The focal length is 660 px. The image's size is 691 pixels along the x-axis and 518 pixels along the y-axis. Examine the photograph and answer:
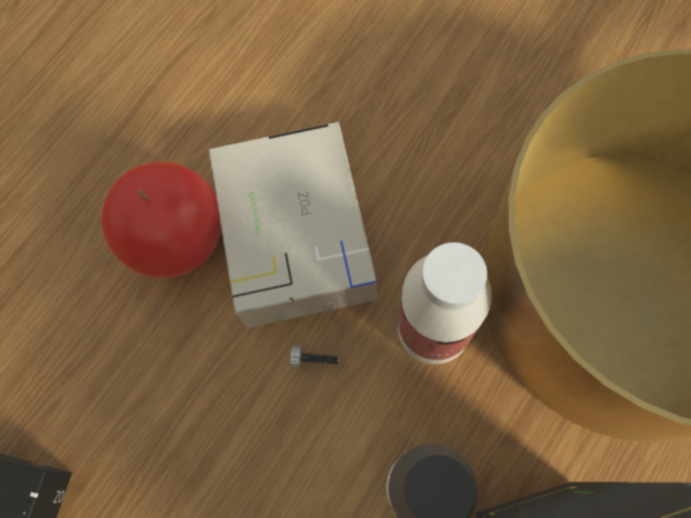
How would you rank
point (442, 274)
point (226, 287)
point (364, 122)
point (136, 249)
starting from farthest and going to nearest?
point (364, 122) > point (226, 287) > point (136, 249) > point (442, 274)

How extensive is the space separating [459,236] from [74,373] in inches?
10.55

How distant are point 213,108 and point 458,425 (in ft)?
0.925

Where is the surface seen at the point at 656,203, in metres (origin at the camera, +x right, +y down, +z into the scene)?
(0.208, -0.037, 0.445)

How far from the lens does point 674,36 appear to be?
1.607 ft

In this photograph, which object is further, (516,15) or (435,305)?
(516,15)

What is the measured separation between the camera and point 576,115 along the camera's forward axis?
38.7cm

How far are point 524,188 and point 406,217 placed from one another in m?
0.083

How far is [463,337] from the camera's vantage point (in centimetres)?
35.3

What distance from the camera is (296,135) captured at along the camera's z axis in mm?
431

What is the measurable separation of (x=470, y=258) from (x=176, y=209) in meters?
0.180

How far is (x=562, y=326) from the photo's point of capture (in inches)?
16.59

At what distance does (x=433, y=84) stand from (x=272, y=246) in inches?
7.11

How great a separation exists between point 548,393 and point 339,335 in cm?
13.3

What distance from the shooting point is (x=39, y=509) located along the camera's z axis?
37.8 cm

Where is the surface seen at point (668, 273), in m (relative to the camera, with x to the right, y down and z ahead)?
(0.209, 0.009, 0.429)

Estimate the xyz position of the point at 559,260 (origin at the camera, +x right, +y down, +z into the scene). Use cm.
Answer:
(14.0, 0.1, 43.5)

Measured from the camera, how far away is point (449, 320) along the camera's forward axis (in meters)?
0.331

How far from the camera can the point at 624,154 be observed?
45.6 cm

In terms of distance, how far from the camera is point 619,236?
0.439m

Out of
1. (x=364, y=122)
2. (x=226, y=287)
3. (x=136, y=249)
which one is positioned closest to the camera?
(x=136, y=249)

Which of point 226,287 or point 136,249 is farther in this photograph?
point 226,287

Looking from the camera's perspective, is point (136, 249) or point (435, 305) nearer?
point (435, 305)
